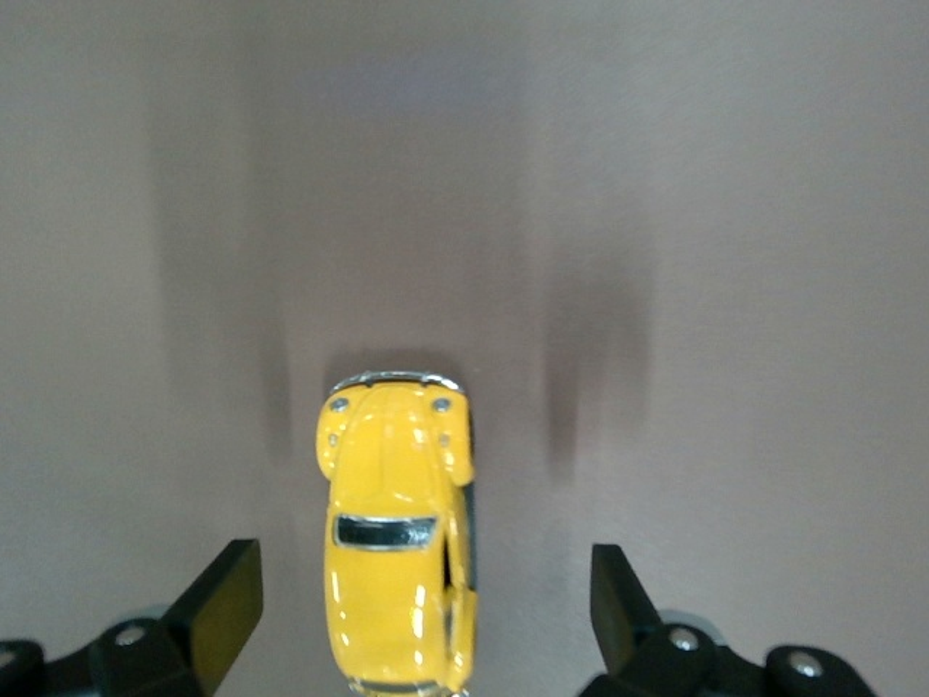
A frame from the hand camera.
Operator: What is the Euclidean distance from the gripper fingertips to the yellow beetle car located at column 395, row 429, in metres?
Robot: The fingertips are 0.040 metres from the yellow beetle car located at column 395, row 429.
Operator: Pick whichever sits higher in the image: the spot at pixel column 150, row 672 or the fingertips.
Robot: The fingertips are higher in the image.
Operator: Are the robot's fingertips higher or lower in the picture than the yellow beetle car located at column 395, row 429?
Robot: The robot's fingertips are lower in the picture.
